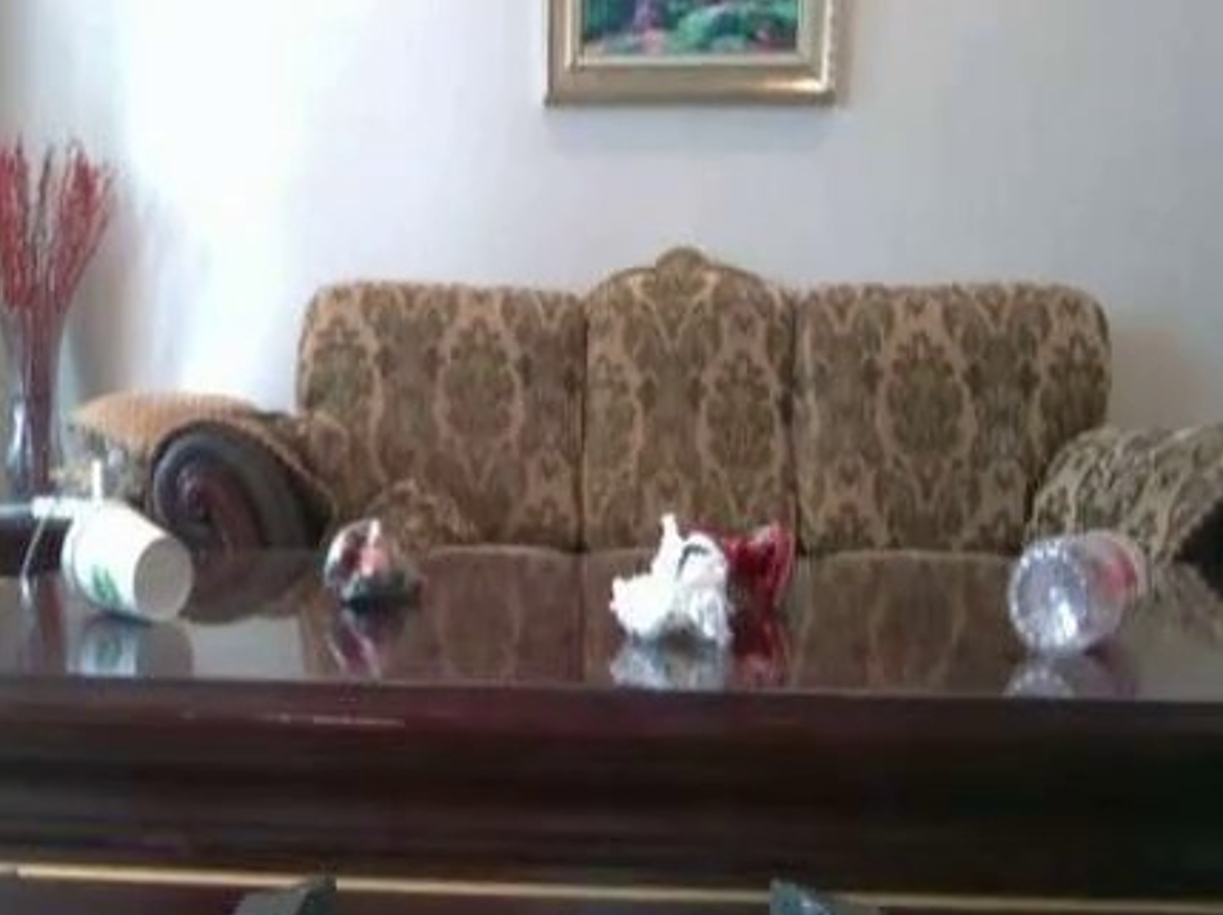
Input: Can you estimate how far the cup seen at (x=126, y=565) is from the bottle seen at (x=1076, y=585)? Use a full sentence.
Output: The distance of the bottle seen at (x=1076, y=585) from the cup seen at (x=126, y=565) is about 28.0 inches.
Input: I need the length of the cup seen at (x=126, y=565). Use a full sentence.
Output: Along its longest axis, the cup seen at (x=126, y=565) measures 4.3 inches.
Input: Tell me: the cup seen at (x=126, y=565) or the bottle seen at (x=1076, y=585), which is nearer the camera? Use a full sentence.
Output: Of the cup seen at (x=126, y=565) and the bottle seen at (x=1076, y=585), the shallower in depth is the bottle.
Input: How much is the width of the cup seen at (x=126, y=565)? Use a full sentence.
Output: Measured across, the cup seen at (x=126, y=565) comes to 3.0 inches.
